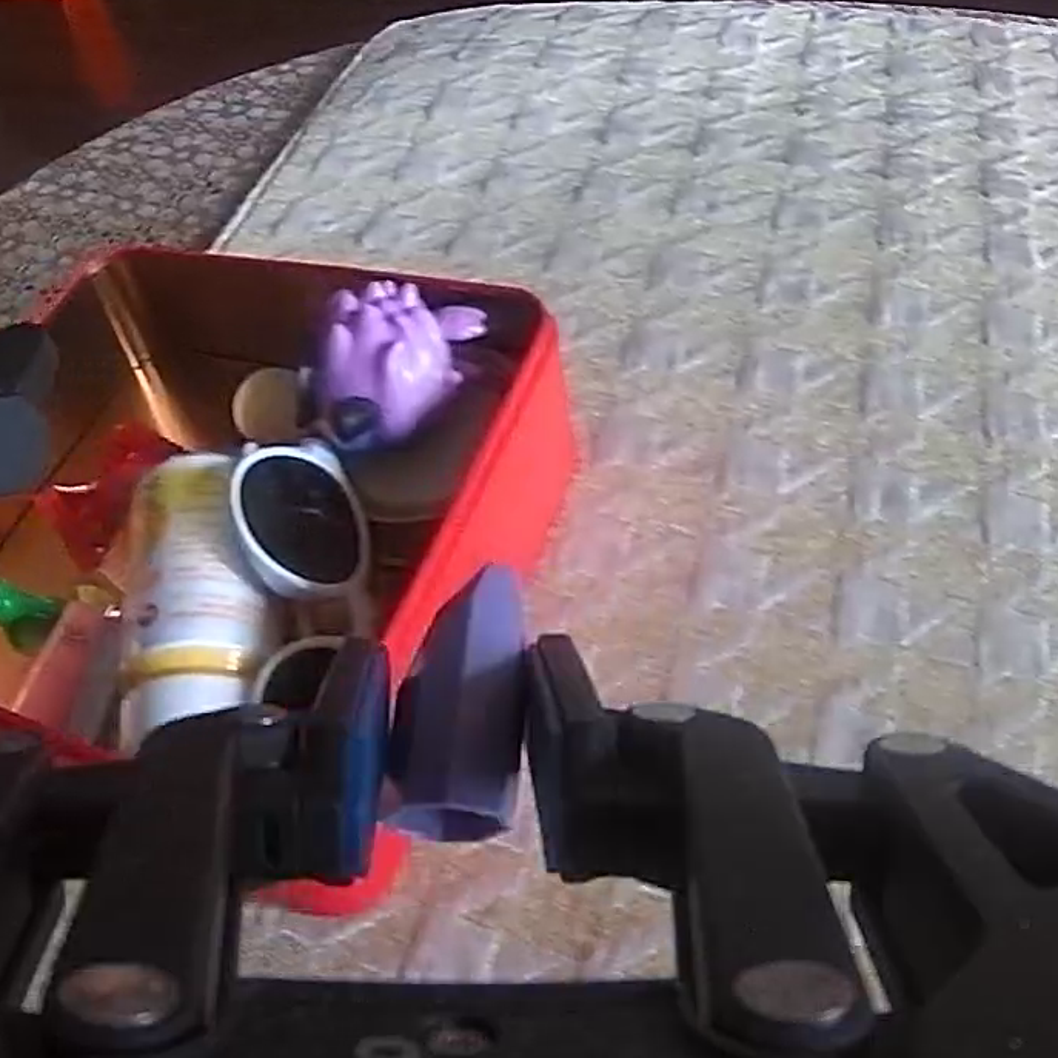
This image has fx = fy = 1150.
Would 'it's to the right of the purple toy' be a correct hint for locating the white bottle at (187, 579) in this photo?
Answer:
No.
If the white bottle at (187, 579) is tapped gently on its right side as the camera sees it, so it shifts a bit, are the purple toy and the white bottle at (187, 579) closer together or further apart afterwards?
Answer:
Further apart.
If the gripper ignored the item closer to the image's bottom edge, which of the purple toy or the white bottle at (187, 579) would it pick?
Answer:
The purple toy.
